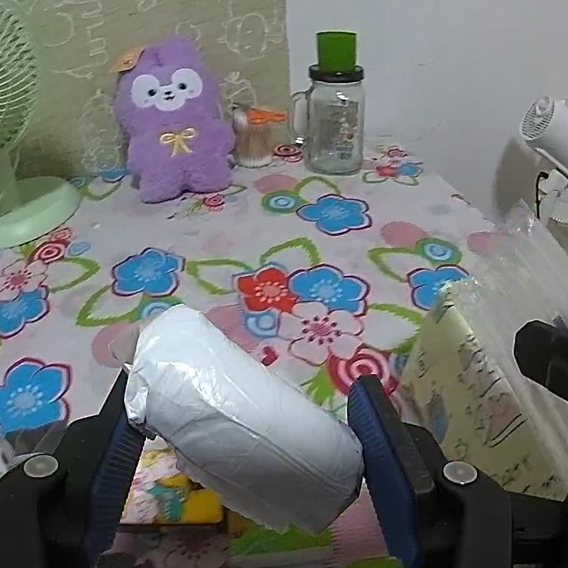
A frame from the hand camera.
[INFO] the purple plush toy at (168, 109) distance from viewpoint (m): 0.55
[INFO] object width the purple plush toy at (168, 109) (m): 0.12
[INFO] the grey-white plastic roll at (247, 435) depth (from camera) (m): 0.09
